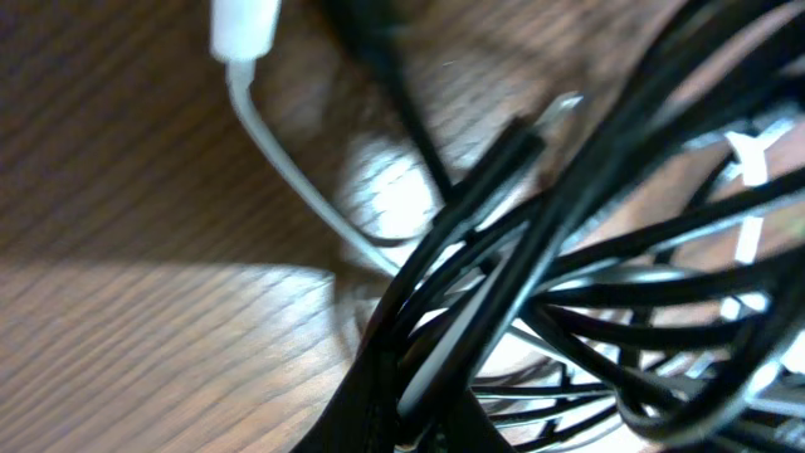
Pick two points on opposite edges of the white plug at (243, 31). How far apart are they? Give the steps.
True size ≈ 1.2 cm
Opposite edges: (211, 31), (274, 31)
Apparent size = 274 − 211 = 63 px
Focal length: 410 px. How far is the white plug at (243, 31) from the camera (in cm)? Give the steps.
Depth = focal length × true size ÷ apparent size = 410 × 1.2 ÷ 63 = 7.8 cm
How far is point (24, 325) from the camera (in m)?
0.096
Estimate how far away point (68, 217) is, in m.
0.088
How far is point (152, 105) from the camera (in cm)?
8.3
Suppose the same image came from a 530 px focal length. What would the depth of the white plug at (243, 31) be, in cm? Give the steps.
Depth = focal length × true size ÷ apparent size = 530 × 1.2 ÷ 63 = 10.1 cm
